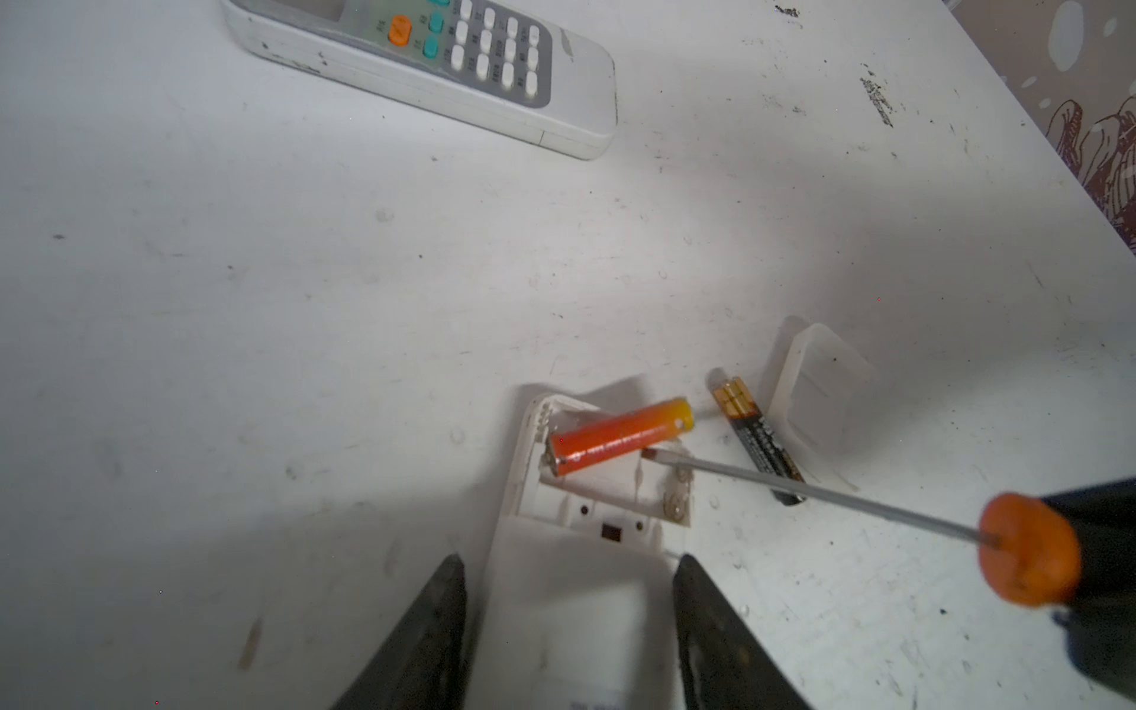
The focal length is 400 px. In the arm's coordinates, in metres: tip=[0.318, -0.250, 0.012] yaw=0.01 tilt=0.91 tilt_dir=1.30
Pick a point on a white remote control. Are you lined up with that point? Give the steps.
White remote control: pixel (471, 60)
Going straight down, the gripper lands at: (562, 576)
Offset right in the image ≈ -0.034 m
Offset up in the image ≈ 0.156 m
Image right, in the arm's axes = (cos(yaw), sin(yaw)) = (cos(0.01), sin(0.01)) = (1.000, 0.010)
Image up, in the arm's axes = (-sin(yaw), cos(yaw)) = (-0.010, 1.000)
Move = offset right × image right + offset up × image up = -0.034 × (1.000, 0.010) + 0.156 × (-0.010, 1.000) = (-0.036, 0.156) m
Goal = tip + move = (0.318, -0.250) + (-0.036, 0.156) = (0.282, -0.094) m
Length of the move = √((-0.036)² + 0.156²) = 0.160 m
Lined up (within 0.02 m)? 0.160 ≥ 0.02, so no
